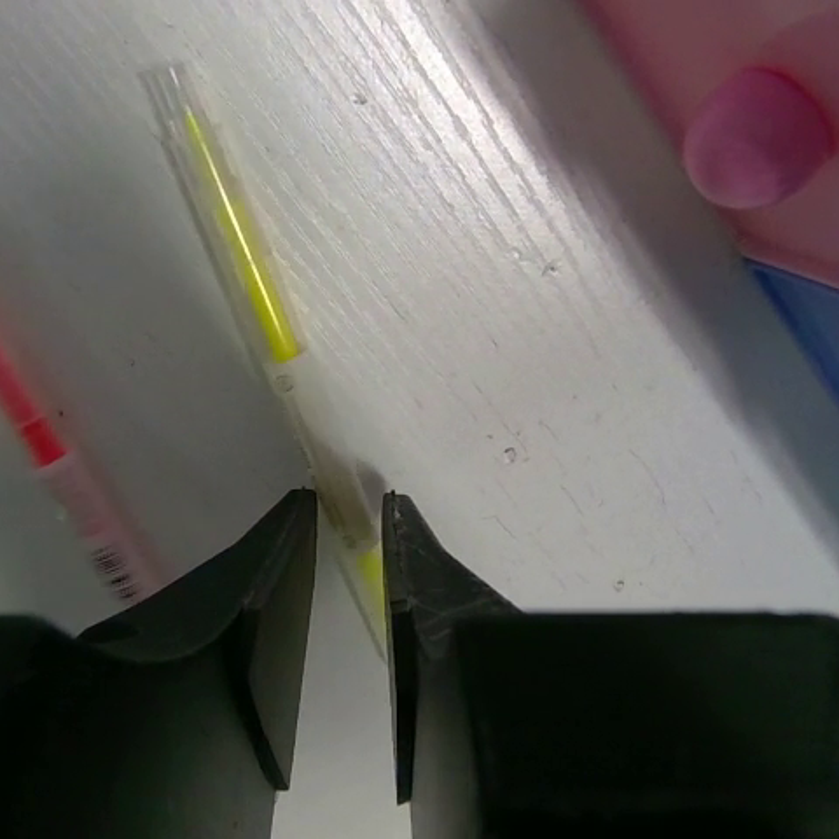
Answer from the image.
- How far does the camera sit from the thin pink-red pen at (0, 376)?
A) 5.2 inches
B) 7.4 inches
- A
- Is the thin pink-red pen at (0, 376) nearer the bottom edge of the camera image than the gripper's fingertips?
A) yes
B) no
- B
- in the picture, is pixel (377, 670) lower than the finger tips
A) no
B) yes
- B
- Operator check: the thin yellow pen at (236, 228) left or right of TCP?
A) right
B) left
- B
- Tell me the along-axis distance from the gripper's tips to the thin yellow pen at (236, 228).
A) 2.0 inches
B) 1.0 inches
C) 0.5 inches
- B
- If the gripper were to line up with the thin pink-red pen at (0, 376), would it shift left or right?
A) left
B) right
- A
